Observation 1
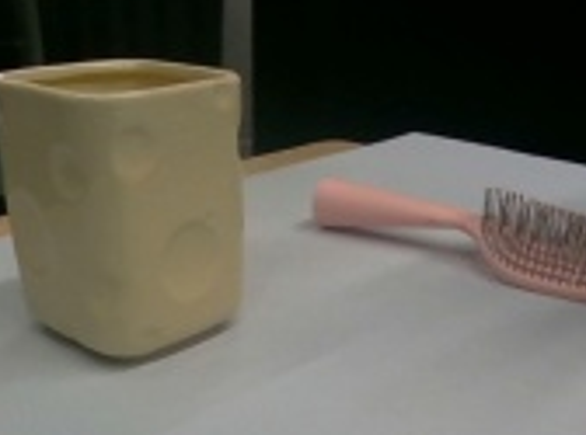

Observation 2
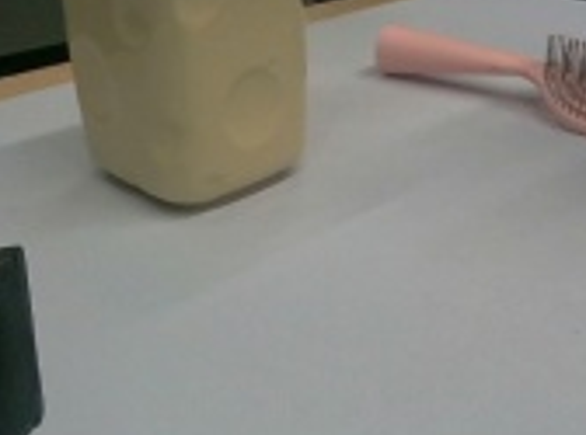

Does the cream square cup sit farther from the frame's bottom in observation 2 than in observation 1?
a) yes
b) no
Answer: a)
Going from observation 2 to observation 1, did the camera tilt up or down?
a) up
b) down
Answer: a)
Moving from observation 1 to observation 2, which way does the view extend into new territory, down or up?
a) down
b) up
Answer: a)
